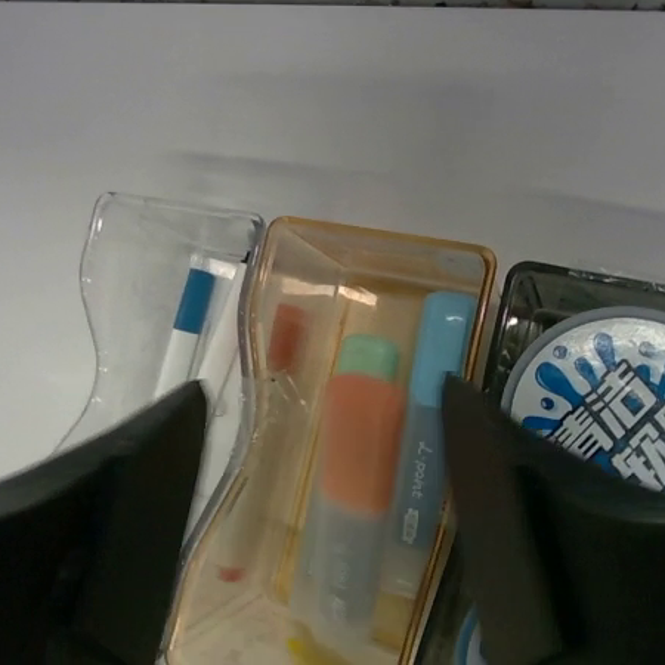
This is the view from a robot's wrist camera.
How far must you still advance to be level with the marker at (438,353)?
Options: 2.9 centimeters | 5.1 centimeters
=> 5.1 centimeters
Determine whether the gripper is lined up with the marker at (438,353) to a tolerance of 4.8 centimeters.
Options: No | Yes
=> No
